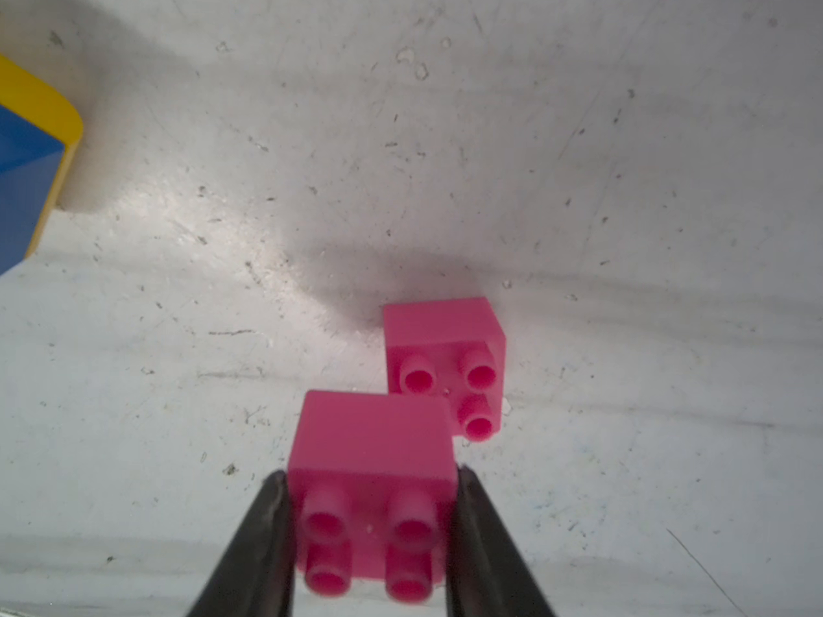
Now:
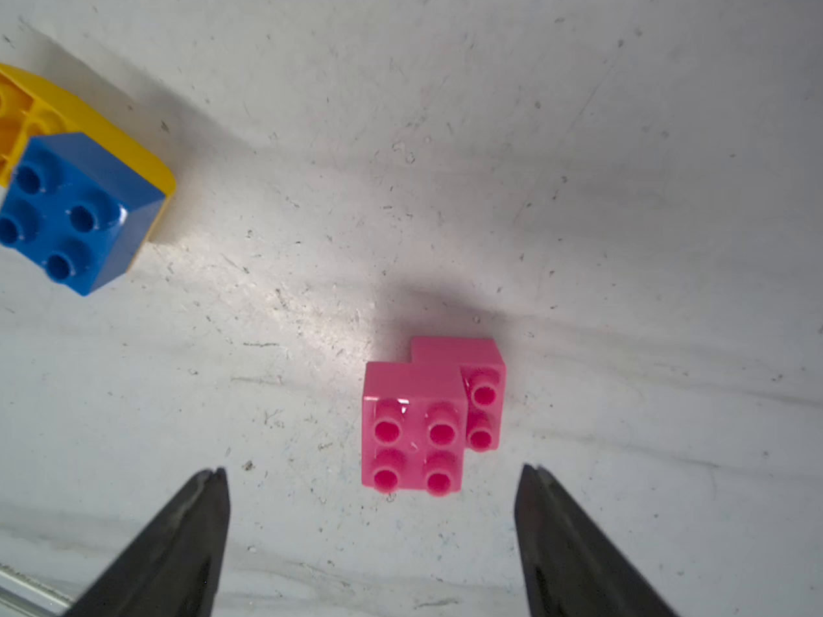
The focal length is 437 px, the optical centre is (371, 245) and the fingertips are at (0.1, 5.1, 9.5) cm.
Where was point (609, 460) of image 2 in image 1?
[653, 430]
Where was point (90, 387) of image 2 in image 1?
[15, 399]
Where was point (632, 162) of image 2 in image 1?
[723, 65]
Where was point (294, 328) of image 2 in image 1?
[273, 309]
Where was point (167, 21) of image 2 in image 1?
out of view
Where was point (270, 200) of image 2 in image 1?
[226, 143]
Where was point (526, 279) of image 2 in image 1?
[572, 231]
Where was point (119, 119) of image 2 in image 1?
out of view
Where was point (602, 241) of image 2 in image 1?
[672, 176]
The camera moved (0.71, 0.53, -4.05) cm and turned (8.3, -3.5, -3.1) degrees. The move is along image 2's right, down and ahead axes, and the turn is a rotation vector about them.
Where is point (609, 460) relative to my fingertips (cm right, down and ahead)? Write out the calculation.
Match in image 1: (653, 430)
Lens distortion: small
With the camera's turn undone = (653, 430) rotated by (-8.3, 3.5, 3.1) degrees = (704, 539)
Parallax in x = 704 − 609 = 95 px
Pixels from centre = 704 − 371 = 333 px
Depth = (focal length × move right − pixels from centre × move ahead) ÷ parallax = (437 × 0.71 − 333 × (-4.05)) ÷ 95 = (310.27 − (-1348.65)) ÷ 95 = 1658.92 ÷ 95 = 17.5 cm
Right of the camera ≈ 9.6 cm
Down from the camera ≈ 8.0 cm
From the fingertips = (right, down, depth) − fingertips = (9.6, 8.0, 17.5) − (0.1, 5.1, 9.5) = (9.5, 2.9, 8.0) cm
Between the fingers? no
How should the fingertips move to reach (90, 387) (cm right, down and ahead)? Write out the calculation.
Match in image 1: (15, 399)
Lens distortion: small
With the camera's turn undone = (15, 399) rotated by (-8.3, 3.5, 3.1) degrees = (29, 445)
Parallax in x = 29 − 90 = -61 px
Pixels from centre = 29 − 371 = -342 px
Depth = (focal length × move right − pixels from centre × move ahead) ÷ parallax = (437 × 0.71 − (-342) × (-4.05)) ÷ (-61) = (310.27 − 1385.1) ÷ (-61) = -1074.83 ÷ (-61) = 17.6 cm
Right of the camera ≈ -11.3 cm
Down from the camera ≈ 5.4 cm
From the fingertips = (right, down, depth) − fingertips = (-11.3, 5.4, 17.6) − (0.1, 5.1, 9.5) = (-11.4, 0.3, 8.1) cm
Between the fingers? no
